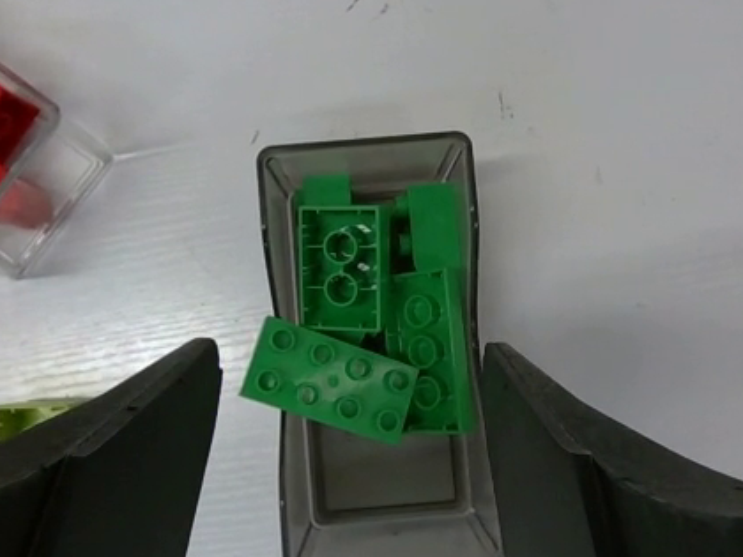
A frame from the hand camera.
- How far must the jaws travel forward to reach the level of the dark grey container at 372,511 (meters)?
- 0.034 m
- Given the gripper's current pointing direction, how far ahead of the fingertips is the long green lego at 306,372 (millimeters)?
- 56 mm
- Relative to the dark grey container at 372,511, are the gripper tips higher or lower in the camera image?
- higher
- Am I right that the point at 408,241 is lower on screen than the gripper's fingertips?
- no
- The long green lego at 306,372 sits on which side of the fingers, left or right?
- left
